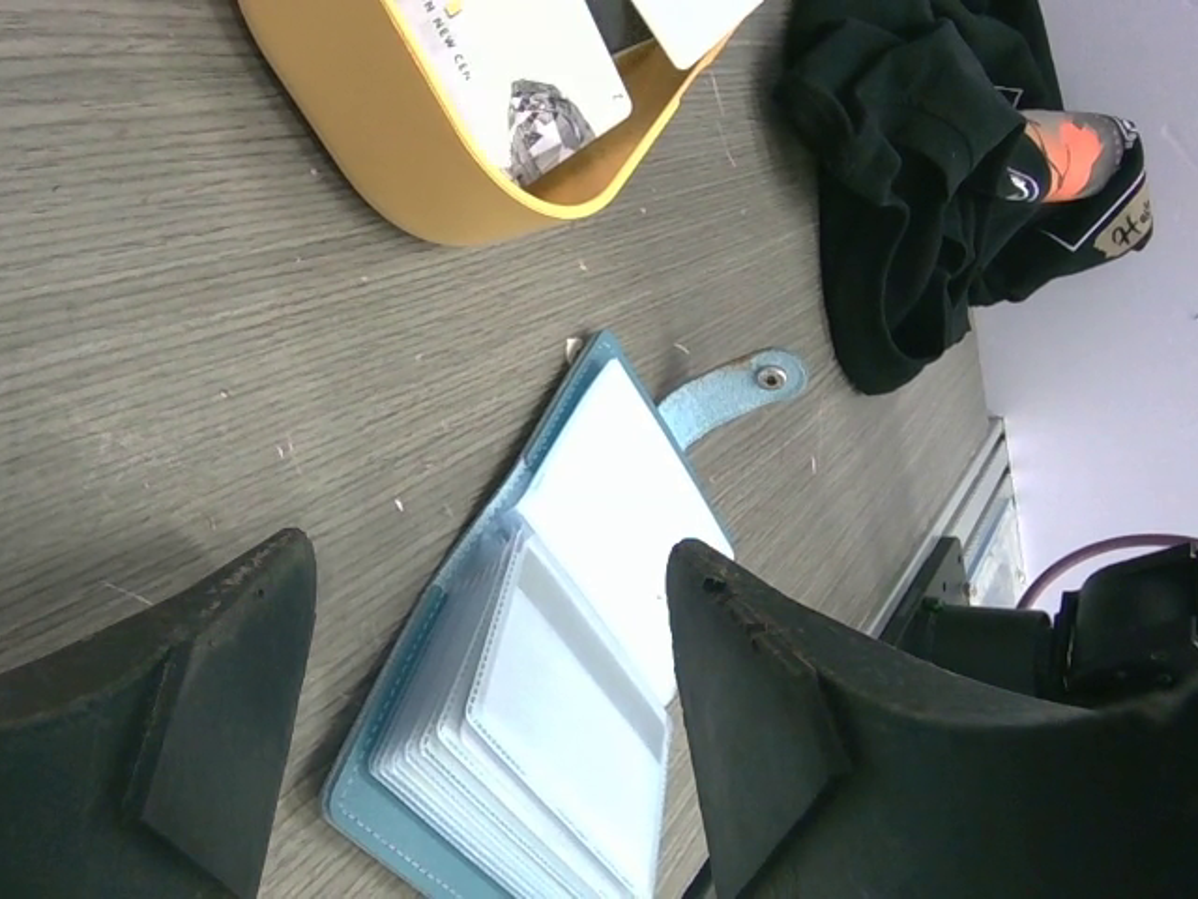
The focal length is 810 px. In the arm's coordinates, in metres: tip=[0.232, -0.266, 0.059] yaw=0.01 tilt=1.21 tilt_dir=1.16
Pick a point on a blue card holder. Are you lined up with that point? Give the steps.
Blue card holder: at (762, 379)
Going straight down, the gripper lands at: (338, 556)
Gap right in the picture ≈ 0.143 m
Gap up in the picture ≈ 0.061 m
Picture right, in the arm's axes = (cos(yaw), sin(yaw)) = (cos(0.01), sin(0.01)) = (1.000, 0.010)
Picture up, in the arm's axes = (-sin(yaw), cos(yaw)) = (-0.010, 1.000)
Move = gap right * picture right + gap up * picture up = 0.143 * (1.000, 0.010) + 0.061 * (-0.010, 1.000) = (0.142, 0.062) m
New position = tip + move = (0.232, -0.266) + (0.142, 0.062) = (0.374, -0.204) m
Distance to move = sqrt(0.142^2 + 0.062^2) = 0.155 m
Lined up (within 0.02 m)? 0.155 >= 0.02, so no
